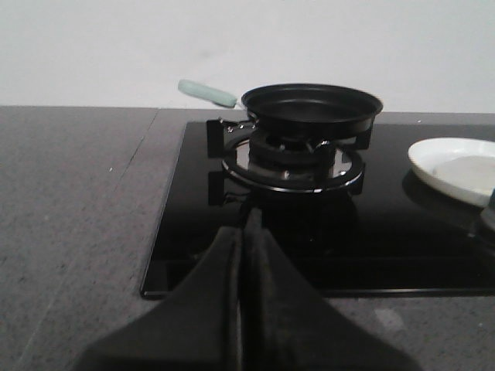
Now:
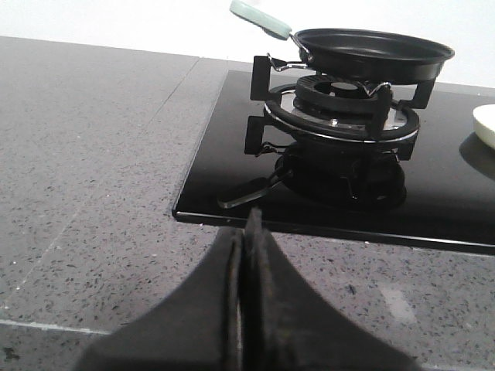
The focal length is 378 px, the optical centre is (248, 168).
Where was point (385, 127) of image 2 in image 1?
[332, 174]
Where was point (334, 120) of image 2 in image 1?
[286, 172]
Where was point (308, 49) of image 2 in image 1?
[254, 113]
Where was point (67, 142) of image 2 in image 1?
[35, 225]
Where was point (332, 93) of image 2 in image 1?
[282, 146]
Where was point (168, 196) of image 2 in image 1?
[136, 273]
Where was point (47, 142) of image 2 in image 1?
[16, 227]
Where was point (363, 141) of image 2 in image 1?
[313, 191]
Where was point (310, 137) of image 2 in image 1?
[265, 190]
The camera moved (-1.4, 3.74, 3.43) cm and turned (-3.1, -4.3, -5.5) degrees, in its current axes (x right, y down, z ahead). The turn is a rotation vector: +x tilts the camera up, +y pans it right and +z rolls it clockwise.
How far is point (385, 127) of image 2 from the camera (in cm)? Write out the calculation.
In image 1: (332, 174)
Lens distortion: small
With the camera's turn undone = (332, 174) rotated by (3.1, 4.3, 5.5) degrees = (362, 163)
Disparity in y = 163 - 127 = 36 px
Pixels from centre = 163 - 168 = -5 px
Depth = (focal length · move down - pixels from centre · move ahead) / disparity = (378 · 3.74 - (-5) · 3.43) / 36 = (1413.72 - (-17.15)) / 36 = 1430.87 / 36 = 39.7 cm
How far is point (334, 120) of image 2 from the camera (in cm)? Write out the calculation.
In image 1: (286, 172)
Lens distortion: small
With the camera's turn undone = (286, 172) rotated by (3.1, 4.3, 5.5) degrees = (315, 157)
Disparity in y = 157 - 120 = 37 px
Pixels from centre = 157 - 168 = -11 px
Depth = (focal length · move down - pixels from centre · move ahead) / disparity = (378 · 3.74 - (-11) · 3.43) / 37 = (1413.72 - (-37.73)) / 37 = 1451.45 / 37 = 39.2 cm
